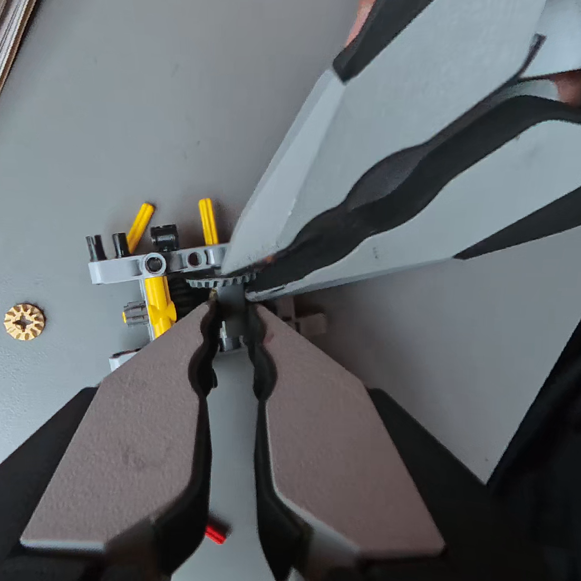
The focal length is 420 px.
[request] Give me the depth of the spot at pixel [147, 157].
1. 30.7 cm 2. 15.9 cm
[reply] 2. 15.9 cm
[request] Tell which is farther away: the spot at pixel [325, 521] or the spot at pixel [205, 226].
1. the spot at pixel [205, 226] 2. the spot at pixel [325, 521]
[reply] 1. the spot at pixel [205, 226]
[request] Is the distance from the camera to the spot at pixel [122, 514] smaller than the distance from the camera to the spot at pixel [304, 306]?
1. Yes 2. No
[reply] 1. Yes
